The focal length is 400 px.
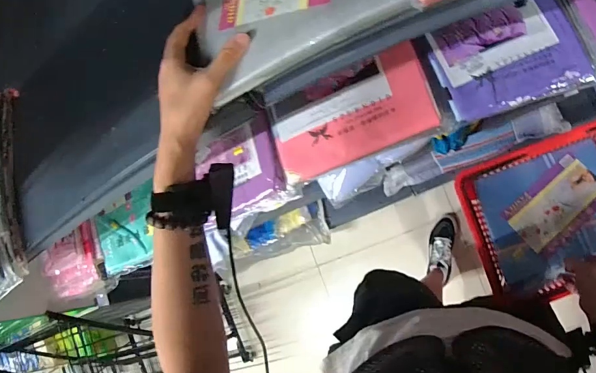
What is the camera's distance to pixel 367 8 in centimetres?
35.5

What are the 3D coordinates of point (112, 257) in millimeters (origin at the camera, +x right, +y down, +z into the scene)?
(-472, 168, 908)

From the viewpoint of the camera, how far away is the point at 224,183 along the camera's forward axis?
448 mm

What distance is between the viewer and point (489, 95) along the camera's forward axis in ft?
1.897

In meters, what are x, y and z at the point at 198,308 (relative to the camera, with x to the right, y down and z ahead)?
(-0.115, 0.129, 0.415)

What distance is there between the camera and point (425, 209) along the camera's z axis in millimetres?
1469

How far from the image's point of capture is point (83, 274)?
928 mm

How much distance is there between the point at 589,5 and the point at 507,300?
60.8 centimetres

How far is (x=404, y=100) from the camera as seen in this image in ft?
2.041

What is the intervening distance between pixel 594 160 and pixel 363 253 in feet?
3.372

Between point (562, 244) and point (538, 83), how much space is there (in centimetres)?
32.4

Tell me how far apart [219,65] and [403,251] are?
1233 millimetres

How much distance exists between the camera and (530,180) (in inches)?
28.29

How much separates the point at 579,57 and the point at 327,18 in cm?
46.7

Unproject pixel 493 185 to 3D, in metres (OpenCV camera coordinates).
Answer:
(0.403, -0.002, 0.758)

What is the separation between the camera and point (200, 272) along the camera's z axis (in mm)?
418

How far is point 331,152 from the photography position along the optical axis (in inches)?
25.94
